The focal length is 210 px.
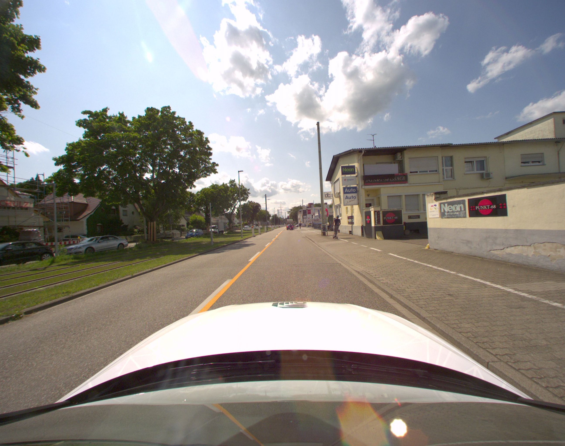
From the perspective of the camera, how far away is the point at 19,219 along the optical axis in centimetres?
2267

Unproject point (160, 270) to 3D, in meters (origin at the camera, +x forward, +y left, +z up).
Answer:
(7.98, 4.77, -1.81)

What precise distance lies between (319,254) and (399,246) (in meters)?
4.07

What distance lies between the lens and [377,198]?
18.6 m

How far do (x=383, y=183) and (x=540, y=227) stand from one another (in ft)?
43.0

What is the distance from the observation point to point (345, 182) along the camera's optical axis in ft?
59.7

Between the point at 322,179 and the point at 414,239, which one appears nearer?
the point at 414,239

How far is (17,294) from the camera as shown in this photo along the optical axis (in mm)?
5603

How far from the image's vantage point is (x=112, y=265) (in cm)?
1017

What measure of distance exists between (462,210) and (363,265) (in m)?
3.96

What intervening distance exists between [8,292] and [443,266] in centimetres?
1231

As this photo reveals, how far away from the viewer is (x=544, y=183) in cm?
492

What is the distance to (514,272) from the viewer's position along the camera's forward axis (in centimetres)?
483

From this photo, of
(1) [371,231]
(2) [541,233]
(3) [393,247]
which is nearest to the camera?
(2) [541,233]

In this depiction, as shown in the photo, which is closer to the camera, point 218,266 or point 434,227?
point 218,266

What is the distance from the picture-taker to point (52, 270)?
933 cm

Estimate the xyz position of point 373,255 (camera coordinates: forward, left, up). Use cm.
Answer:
(866, -355, -137)

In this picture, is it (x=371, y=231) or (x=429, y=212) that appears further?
(x=371, y=231)

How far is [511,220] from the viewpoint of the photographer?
5.68 metres

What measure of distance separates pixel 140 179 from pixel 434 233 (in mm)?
25200

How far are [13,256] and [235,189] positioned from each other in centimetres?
4195

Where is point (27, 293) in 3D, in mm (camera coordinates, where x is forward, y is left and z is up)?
(5635, 6899, -1884)

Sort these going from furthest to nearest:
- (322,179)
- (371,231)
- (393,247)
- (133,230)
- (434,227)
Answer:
(133,230), (322,179), (371,231), (393,247), (434,227)
